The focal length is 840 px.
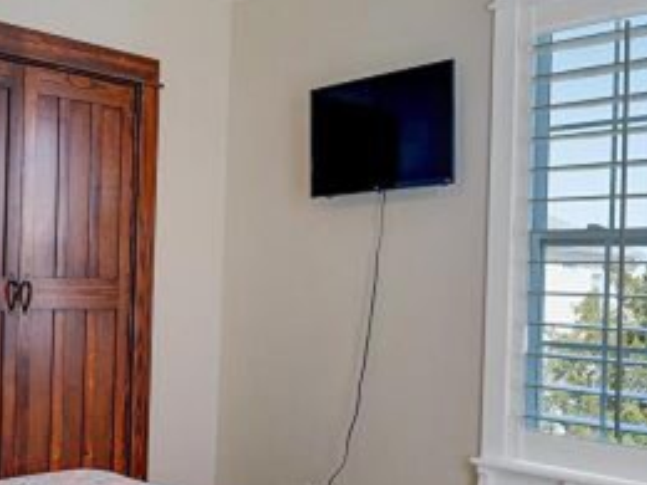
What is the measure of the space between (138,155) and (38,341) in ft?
2.93

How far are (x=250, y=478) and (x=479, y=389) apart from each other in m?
1.30

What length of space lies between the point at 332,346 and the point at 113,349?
0.92m

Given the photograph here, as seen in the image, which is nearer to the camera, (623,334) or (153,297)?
(623,334)

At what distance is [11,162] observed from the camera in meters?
3.21

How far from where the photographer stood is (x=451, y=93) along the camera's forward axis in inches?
119

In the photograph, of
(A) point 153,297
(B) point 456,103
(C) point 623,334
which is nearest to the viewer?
(C) point 623,334

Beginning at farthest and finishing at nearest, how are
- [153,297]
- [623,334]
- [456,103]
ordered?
1. [153,297]
2. [456,103]
3. [623,334]

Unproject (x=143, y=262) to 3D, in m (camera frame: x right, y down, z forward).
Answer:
(-0.77, 0.09, 3.59)

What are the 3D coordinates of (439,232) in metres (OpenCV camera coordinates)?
(0.43, -0.03, 3.10)

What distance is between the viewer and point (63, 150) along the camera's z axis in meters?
3.36

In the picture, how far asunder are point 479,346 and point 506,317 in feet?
0.53

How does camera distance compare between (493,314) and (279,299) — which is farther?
(279,299)

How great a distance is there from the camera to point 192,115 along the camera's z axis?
12.6ft

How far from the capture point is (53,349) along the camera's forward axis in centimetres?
332

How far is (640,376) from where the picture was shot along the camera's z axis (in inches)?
98.8

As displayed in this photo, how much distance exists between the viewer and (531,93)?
2.87m

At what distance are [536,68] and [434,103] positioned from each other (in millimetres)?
382

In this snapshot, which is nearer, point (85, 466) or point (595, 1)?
point (595, 1)

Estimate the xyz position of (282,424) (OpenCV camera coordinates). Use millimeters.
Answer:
(-178, 790, 3602)

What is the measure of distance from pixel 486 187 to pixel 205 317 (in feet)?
5.03

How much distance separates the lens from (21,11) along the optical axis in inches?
128

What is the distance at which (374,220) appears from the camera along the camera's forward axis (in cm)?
333
